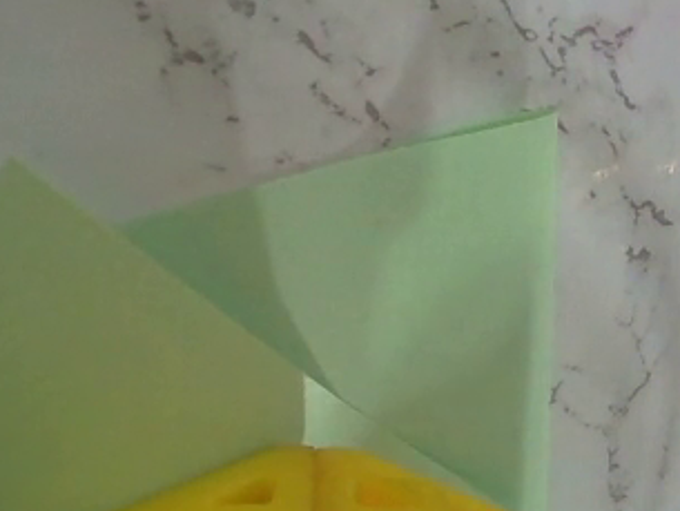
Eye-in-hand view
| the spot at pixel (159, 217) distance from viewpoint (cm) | 7.5 |
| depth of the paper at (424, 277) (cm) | 9.9 |
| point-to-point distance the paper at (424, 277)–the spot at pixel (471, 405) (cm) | 2.1 |
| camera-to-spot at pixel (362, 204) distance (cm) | 9.0 |
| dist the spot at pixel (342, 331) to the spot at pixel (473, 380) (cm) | 2.5 |
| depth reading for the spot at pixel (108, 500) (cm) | 7.8 |
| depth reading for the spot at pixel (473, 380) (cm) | 11.0 |
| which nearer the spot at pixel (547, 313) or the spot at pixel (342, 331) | spot at pixel (342, 331) |
